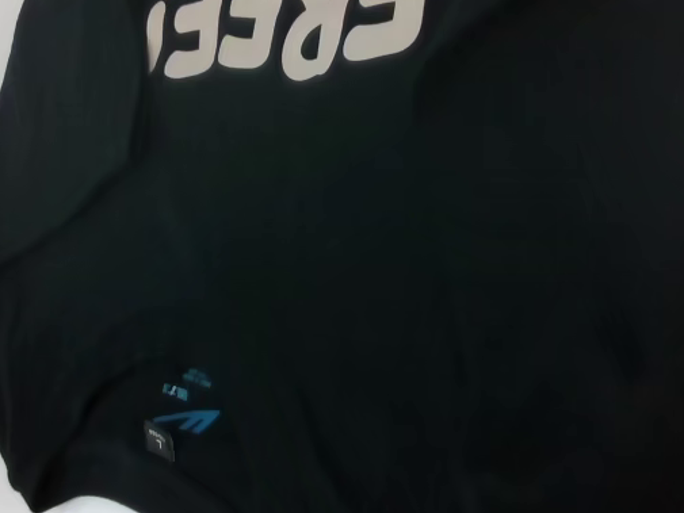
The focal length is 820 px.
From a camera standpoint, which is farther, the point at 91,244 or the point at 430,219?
the point at 91,244

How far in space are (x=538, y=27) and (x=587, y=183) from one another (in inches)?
2.07

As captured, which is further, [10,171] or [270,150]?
[10,171]

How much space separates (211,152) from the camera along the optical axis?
0.366 metres

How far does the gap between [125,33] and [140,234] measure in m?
0.111

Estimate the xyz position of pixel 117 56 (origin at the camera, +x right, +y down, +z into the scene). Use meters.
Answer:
(-0.118, -0.105, 0.433)

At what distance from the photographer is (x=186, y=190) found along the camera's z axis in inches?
14.79

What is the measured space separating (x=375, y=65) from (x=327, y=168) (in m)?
0.042

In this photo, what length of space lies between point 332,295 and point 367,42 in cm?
9.8

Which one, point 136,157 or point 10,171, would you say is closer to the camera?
point 136,157

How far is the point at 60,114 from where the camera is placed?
1.508ft

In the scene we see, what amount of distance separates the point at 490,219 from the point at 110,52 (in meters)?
0.254

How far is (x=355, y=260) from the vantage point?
31.5 centimetres

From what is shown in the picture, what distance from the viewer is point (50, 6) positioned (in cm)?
48.9

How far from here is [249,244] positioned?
34.8 centimetres

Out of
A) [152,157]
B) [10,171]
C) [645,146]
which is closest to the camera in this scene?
[645,146]

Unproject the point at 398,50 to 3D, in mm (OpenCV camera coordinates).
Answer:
(20, -74, 300)

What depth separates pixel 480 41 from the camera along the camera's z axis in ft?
0.917

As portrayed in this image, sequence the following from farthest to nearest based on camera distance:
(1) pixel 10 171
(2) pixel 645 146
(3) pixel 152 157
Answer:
(1) pixel 10 171, (3) pixel 152 157, (2) pixel 645 146

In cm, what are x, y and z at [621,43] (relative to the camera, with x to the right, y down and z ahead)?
(8.3, -6.3, 24.9)

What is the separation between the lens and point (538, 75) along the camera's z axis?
0.267 metres

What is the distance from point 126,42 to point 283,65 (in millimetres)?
127

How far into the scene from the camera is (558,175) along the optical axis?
264 millimetres
